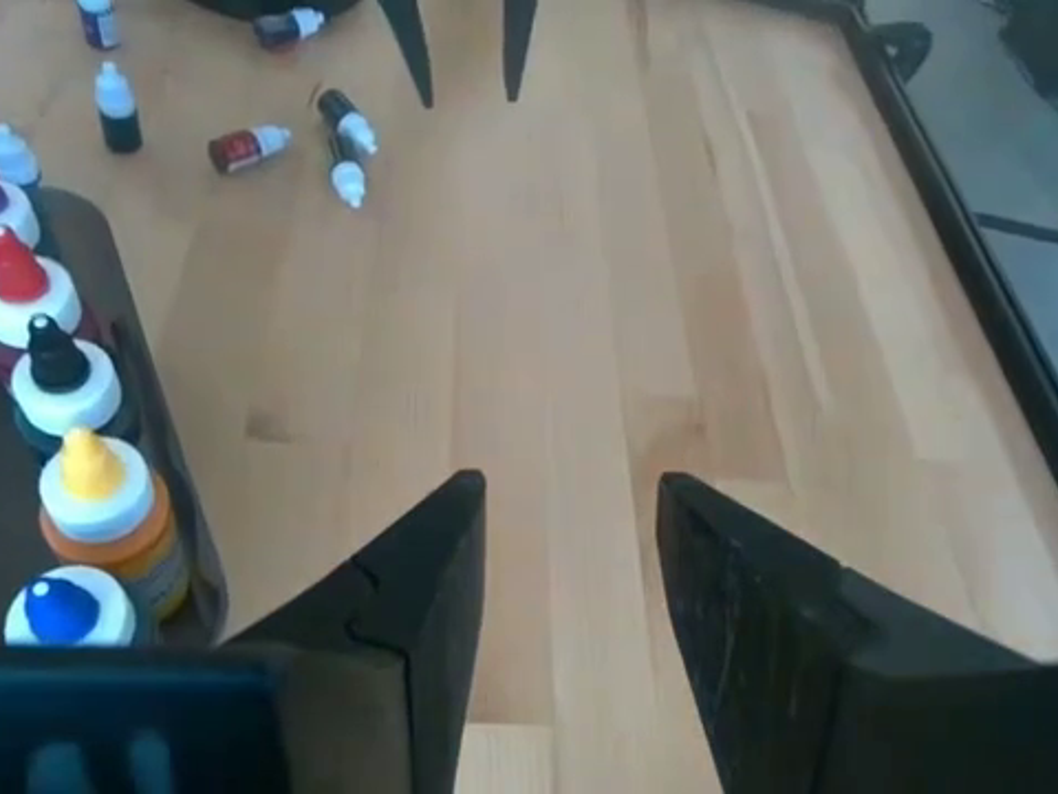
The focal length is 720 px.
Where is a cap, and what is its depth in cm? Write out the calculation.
Position in the image: (16, 274)
Edges: (15, 237), (21, 301)
Apparent span = √((21 - 15)² + (301 - 237)²) = 64 px
Real span ≈ 1.9 cm
Depth = focal length × real span / apparent span = 720 × 1.9 / 64 = 21.4 cm
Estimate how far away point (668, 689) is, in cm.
31.2
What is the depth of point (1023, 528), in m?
0.42
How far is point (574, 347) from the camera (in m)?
0.41
